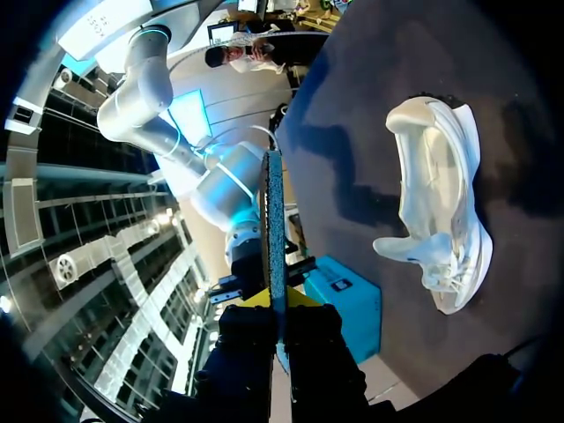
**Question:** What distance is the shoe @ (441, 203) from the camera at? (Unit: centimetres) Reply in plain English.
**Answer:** The camera is separated from the shoe @ (441, 203) by 18.2 centimetres.

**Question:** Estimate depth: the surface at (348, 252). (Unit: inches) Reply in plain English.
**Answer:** Seen from the camera, the surface at (348, 252) lies at a depth of 22.7 inches.

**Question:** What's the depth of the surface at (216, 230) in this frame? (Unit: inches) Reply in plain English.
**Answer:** The surface at (216, 230) is at a depth of 94.9 inches.

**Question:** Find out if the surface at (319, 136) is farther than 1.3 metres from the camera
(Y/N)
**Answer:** N

